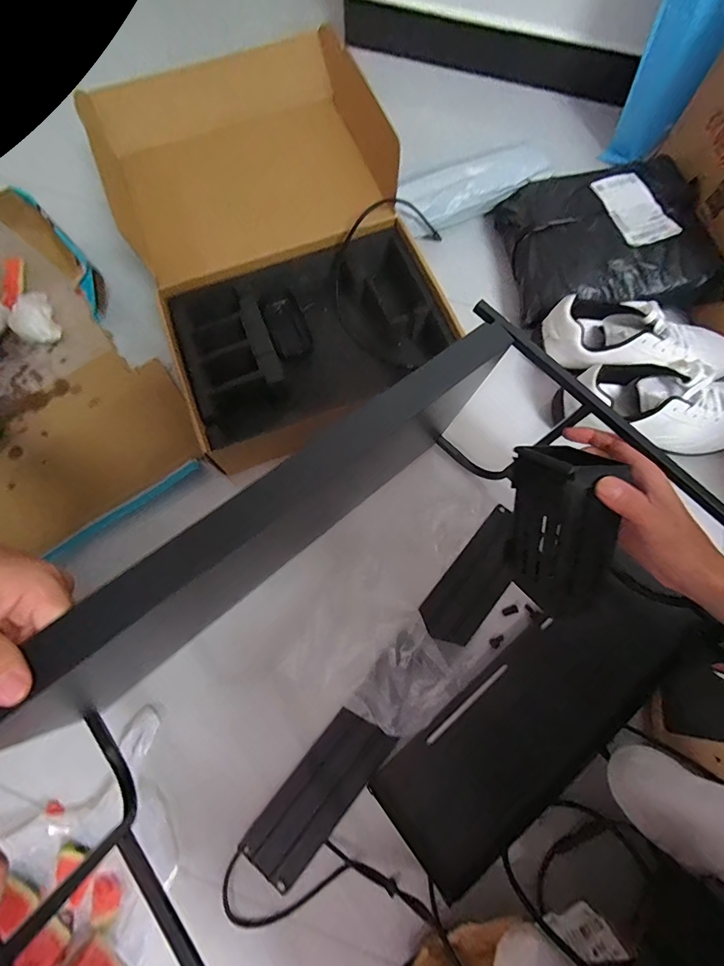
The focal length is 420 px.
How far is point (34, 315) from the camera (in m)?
0.616
